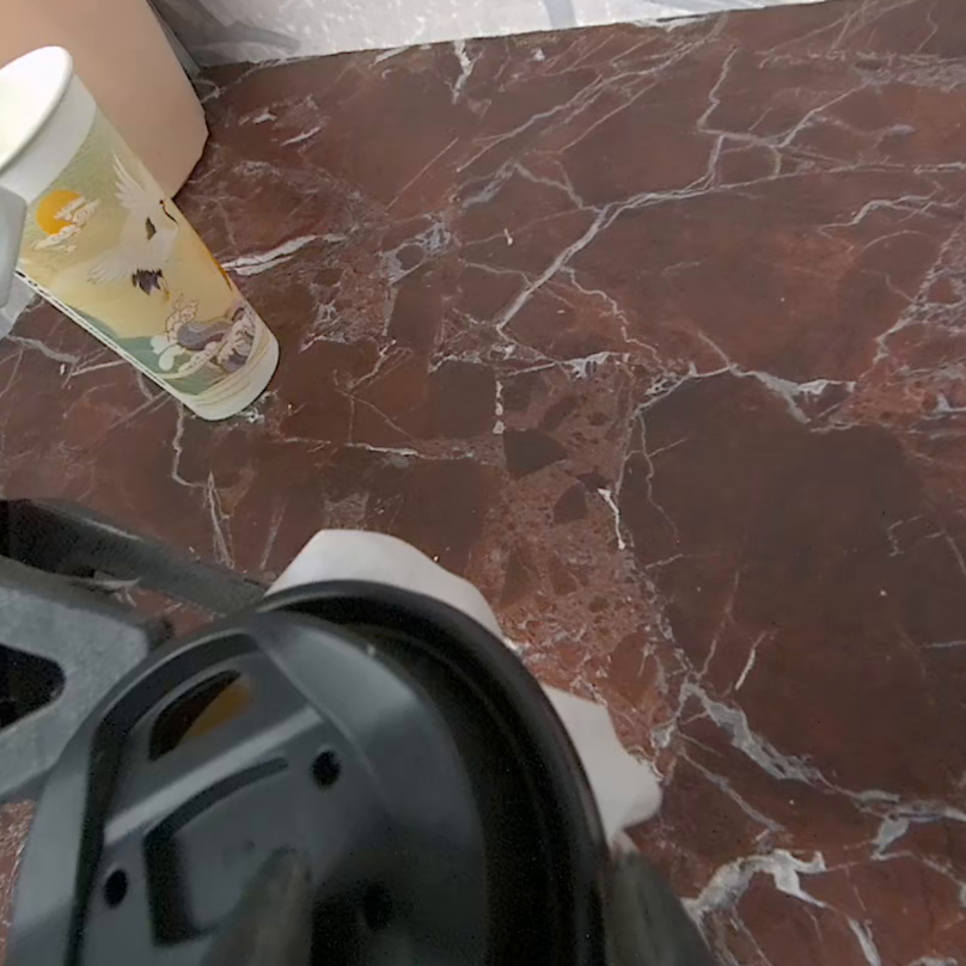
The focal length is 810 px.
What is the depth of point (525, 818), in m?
0.10
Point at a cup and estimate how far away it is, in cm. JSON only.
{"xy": [116, 258], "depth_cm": 36.0}
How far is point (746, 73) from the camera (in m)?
0.41
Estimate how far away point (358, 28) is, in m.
0.61
